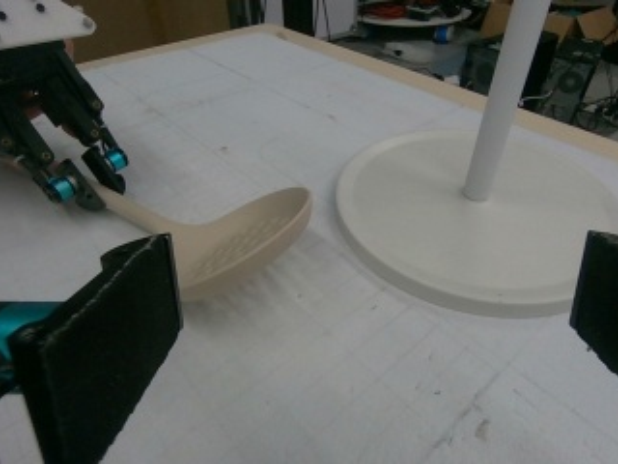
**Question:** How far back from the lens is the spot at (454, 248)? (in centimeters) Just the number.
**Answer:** 26.0

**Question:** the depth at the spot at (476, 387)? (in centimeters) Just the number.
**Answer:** 20.1

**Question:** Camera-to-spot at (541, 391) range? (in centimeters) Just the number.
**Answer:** 19.8

